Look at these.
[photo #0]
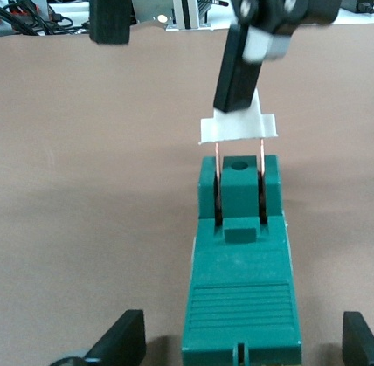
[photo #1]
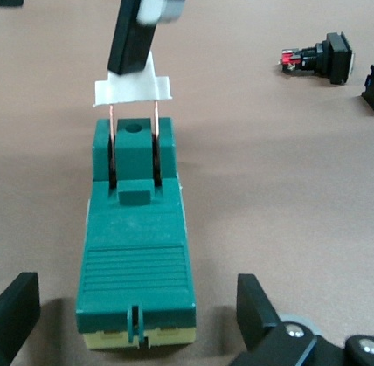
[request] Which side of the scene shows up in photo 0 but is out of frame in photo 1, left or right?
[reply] left
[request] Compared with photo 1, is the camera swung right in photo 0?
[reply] no
